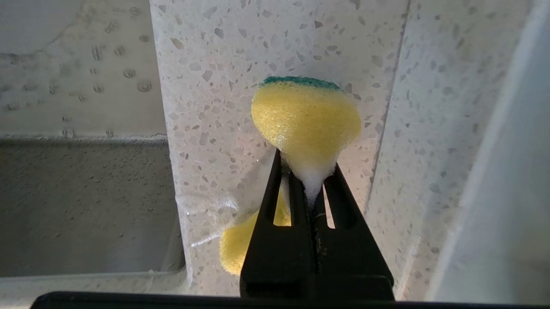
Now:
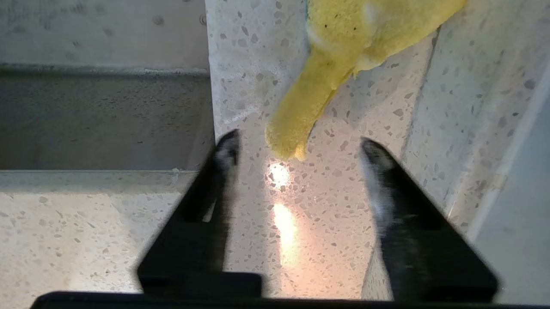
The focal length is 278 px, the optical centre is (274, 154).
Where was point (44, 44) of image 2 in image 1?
[35, 120]
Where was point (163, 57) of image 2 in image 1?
[148, 128]
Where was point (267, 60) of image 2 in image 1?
[226, 199]
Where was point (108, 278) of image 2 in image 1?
out of view
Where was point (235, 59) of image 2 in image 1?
[197, 200]
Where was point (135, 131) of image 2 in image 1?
[117, 221]
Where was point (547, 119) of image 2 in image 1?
[452, 279]
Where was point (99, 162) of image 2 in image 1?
[80, 264]
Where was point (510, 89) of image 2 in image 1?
[421, 253]
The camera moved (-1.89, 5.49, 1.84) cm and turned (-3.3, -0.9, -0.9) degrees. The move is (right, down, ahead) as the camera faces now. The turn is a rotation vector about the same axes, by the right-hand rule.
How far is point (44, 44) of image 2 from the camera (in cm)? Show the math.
In image 1: (35, 120)
Lens distortion: small
Corrected for the turn = (35, 120) rotated by (3.3, 0.9, 0.9) degrees = (41, 100)
Parallax in y = 100 - 44 = 56 px
Pixels from centre = 100 - 154 = -54 px
Depth = (focal length × move down - pixels from centre × move ahead) / parallax = (278 × 5.49 - (-54) × 1.84) / 56 = (1526.22 - (-99.36)) / 56 = 1625.58 / 56 = 29.0 cm
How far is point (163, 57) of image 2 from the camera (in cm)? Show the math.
In image 1: (148, 128)
Lens distortion: small
Corrected for the turn = (148, 128) rotated by (3.3, 0.9, 0.9) degrees = (153, 110)
Parallax in y = 110 - 57 = 53 px
Pixels from centre = 110 - 154 = -44 px
Depth = (focal length × move down - pixels from centre × move ahead) / parallax = (278 × 5.49 - (-44) × 1.84) / 53 = (1526.22 - (-80.96)) / 53 = 1607.18 / 53 = 30.3 cm
